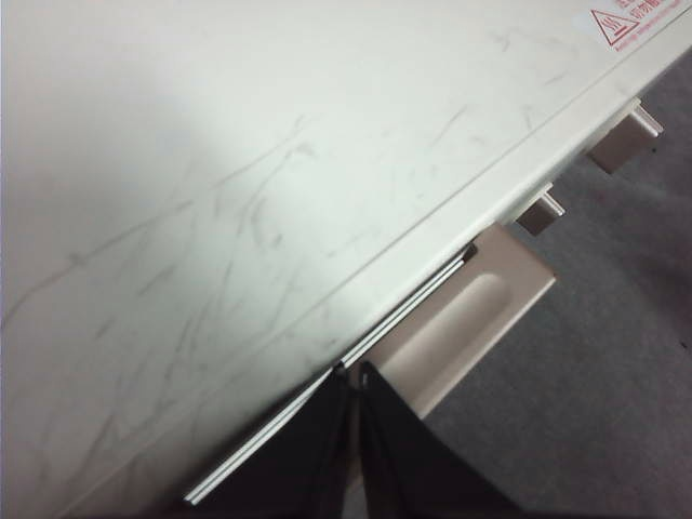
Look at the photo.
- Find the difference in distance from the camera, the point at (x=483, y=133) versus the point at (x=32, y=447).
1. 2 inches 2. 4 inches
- 1.
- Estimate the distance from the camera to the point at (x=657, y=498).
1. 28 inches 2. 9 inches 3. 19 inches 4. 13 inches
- 4.
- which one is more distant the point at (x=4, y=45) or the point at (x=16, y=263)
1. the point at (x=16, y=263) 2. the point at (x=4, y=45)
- 2.
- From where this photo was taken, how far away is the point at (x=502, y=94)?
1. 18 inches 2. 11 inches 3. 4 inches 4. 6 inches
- 4.
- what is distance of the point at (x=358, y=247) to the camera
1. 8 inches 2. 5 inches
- 2.
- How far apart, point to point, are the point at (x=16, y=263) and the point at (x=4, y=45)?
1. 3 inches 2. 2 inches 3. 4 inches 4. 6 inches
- 1.
